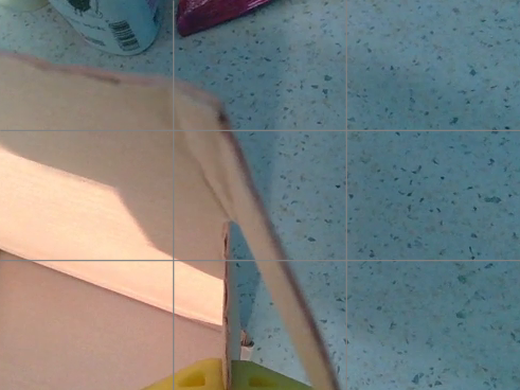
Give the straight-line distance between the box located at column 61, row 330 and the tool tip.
14.9 centimetres
